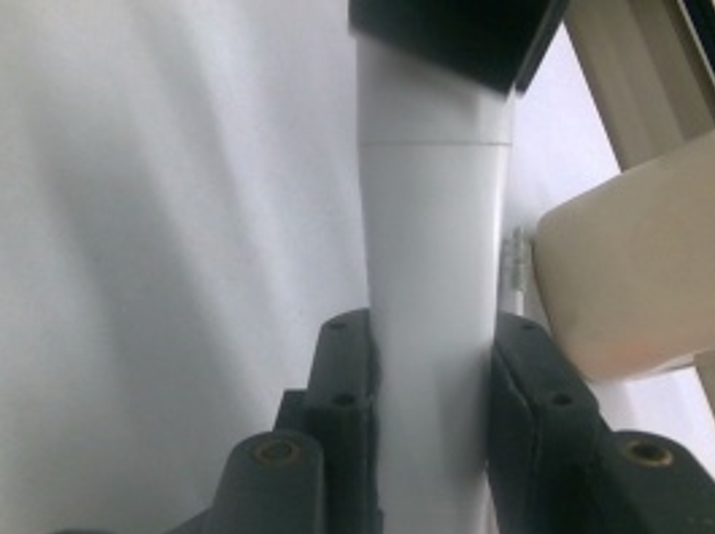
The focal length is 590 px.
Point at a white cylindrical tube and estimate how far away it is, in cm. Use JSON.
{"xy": [435, 120], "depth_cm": 7.7}
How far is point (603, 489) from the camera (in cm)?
6.7
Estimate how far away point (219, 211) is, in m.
0.144
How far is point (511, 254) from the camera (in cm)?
24.5
